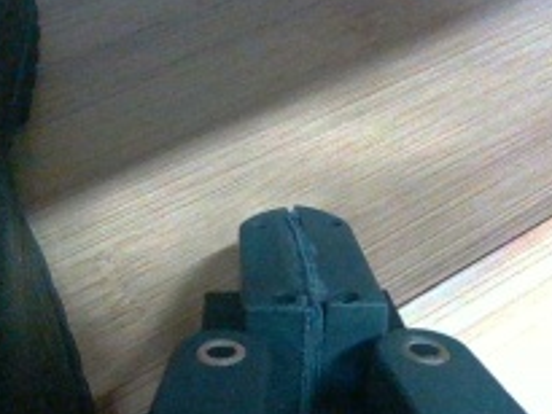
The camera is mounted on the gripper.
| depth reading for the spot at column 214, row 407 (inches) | 2.4 |
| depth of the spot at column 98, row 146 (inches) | 5.4 |
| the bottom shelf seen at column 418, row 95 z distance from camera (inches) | 5.9 |
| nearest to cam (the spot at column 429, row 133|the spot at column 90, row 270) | spot at column 90, row 270 |
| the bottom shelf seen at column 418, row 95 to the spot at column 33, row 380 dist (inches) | 4.3 |
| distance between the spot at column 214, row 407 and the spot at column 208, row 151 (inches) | 3.3 |
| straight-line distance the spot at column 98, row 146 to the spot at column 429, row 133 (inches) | 3.1 |
